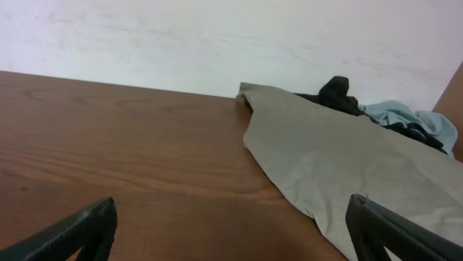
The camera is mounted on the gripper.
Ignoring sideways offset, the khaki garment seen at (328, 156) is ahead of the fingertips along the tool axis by 250 mm.
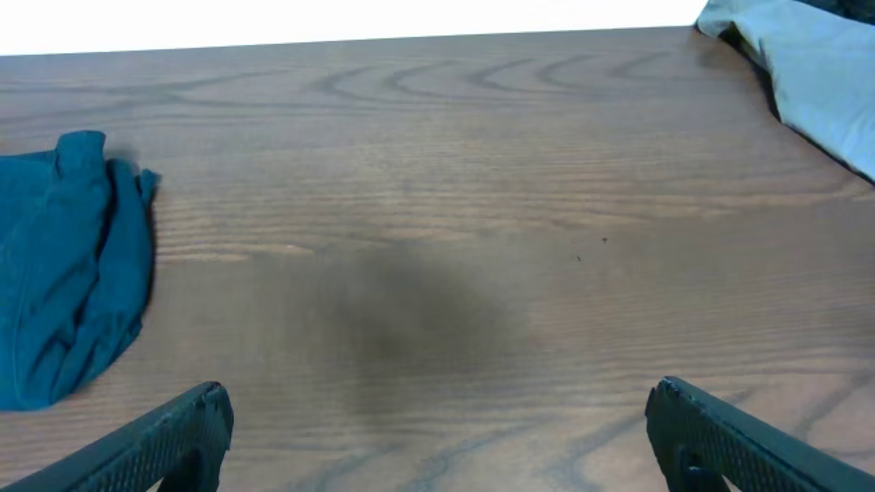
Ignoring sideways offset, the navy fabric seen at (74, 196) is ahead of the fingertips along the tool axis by 301 mm.
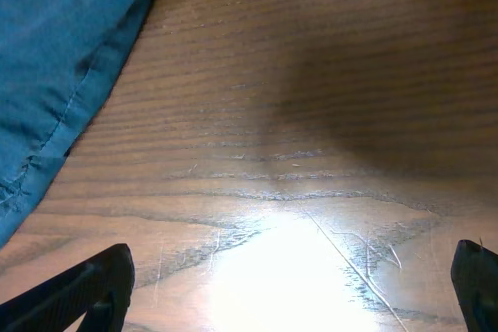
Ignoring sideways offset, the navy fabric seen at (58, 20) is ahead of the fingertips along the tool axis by 115 mm.
